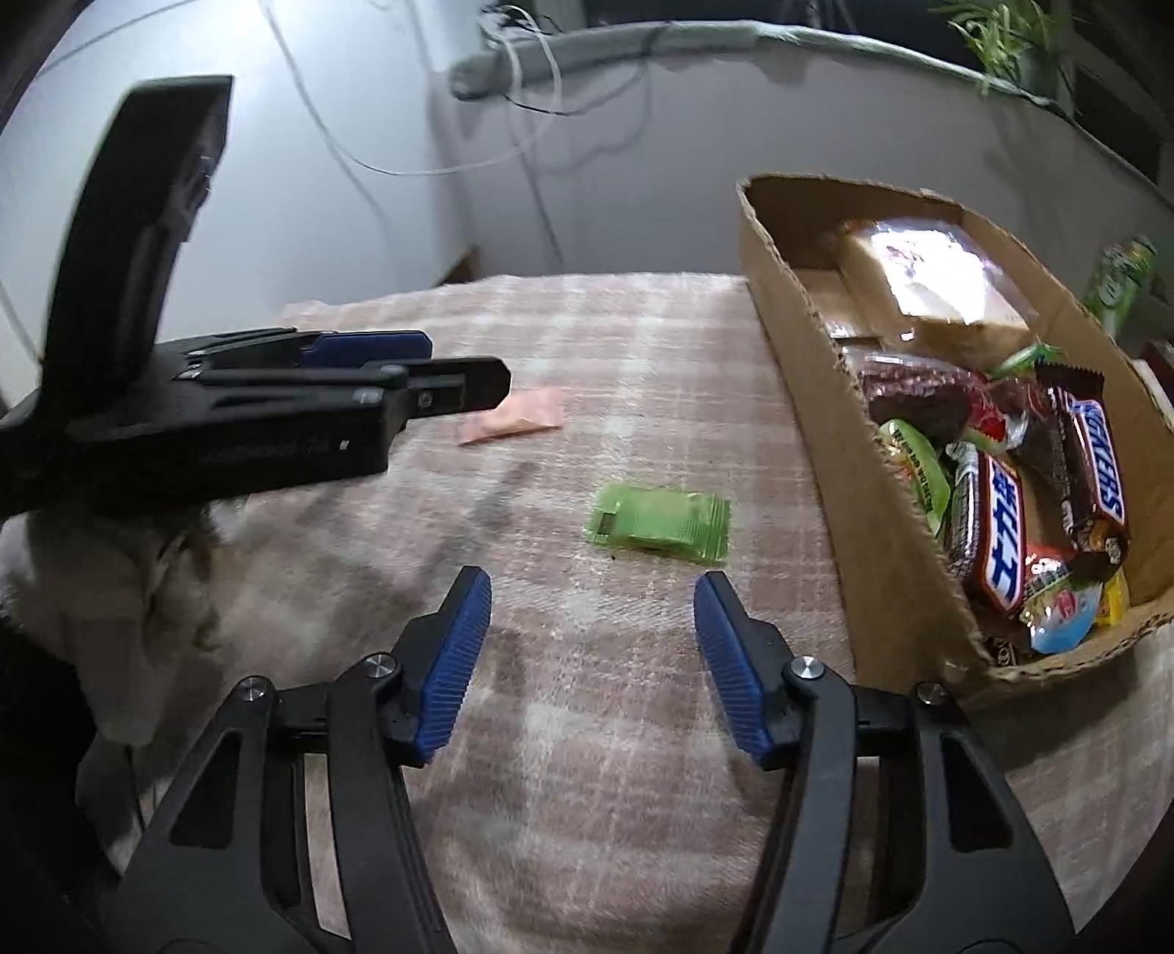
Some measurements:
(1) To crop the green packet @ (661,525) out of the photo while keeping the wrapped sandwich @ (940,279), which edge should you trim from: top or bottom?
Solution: bottom
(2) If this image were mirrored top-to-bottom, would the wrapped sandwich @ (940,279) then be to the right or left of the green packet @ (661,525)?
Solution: right
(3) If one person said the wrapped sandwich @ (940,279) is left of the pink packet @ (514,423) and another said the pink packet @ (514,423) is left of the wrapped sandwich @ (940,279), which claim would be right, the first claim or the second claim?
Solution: the second claim
